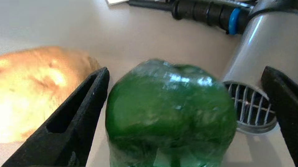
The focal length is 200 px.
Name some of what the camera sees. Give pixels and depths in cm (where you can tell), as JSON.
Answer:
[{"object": "silver hair dryer", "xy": [277, 44], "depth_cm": 14.9}, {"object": "potato", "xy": [29, 91], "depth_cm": 13.6}, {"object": "glossy green bell pepper", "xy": [169, 112]}]

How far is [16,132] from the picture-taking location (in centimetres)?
13.6

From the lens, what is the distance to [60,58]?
14.9 centimetres

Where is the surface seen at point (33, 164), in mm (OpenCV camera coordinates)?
(-36, 25, 67)

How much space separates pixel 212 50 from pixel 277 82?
150mm

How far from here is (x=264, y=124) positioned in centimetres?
13.8

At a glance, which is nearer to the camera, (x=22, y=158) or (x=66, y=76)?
(x=22, y=158)

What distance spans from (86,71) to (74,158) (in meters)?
0.088

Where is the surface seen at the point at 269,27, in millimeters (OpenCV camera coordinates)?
(104, -48, 162)

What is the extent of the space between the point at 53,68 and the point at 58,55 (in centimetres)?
1.2

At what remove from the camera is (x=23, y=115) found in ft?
0.454

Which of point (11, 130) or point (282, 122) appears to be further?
point (11, 130)

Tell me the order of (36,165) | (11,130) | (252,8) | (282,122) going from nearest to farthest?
(36,165) < (282,122) < (11,130) < (252,8)

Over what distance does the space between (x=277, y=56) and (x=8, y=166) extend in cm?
16.6

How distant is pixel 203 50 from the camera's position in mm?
244

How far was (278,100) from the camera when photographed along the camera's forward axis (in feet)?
0.326

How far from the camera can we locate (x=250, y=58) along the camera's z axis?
14.7cm

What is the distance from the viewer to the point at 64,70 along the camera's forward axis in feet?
0.477
